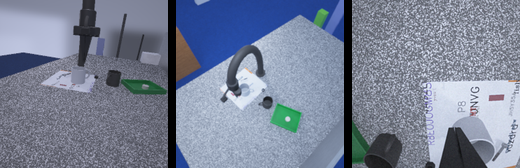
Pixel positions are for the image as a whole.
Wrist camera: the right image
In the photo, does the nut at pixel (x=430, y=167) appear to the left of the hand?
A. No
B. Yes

B

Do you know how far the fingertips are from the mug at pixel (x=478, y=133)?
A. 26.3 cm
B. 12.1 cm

B

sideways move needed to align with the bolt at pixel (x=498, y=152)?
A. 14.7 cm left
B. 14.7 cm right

B

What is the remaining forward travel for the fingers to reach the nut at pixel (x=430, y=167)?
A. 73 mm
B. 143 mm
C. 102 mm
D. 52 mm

B

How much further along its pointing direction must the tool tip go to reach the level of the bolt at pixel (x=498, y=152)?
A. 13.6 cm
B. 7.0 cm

A

